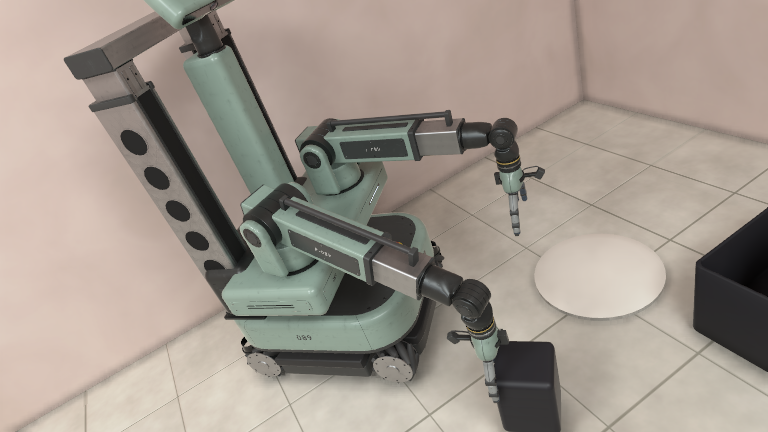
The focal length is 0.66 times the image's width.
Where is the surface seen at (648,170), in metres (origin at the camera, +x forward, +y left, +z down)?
(1.851, -0.958, -0.165)

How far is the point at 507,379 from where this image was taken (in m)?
1.091

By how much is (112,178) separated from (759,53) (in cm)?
209.3

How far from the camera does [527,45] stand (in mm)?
2153

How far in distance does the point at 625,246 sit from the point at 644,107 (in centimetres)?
88.6

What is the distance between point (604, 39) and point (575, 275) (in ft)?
3.838

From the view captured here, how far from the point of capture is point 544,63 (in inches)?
87.92

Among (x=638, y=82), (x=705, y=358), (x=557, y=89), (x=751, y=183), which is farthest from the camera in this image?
(x=557, y=89)

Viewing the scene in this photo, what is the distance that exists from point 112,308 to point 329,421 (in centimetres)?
88.4

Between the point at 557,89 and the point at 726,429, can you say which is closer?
the point at 726,429

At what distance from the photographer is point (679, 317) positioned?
1326 mm

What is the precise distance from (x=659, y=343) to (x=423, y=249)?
0.652 metres

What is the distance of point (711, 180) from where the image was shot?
1.708 m

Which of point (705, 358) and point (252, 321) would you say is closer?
point (705, 358)

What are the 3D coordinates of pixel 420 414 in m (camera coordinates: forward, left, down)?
(1.325, -0.095, 0.515)

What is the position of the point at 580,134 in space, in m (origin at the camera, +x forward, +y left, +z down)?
(2.185, -0.840, -0.348)

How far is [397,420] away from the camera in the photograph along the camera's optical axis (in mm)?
1331

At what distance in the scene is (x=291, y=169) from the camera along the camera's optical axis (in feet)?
5.286

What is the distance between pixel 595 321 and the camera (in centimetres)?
139.4

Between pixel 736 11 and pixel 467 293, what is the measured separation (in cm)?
142.6

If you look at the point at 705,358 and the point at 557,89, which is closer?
the point at 705,358

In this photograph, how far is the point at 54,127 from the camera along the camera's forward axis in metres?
1.464

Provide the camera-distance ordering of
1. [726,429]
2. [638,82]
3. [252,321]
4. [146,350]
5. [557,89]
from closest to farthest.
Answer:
[726,429] → [252,321] → [146,350] → [638,82] → [557,89]
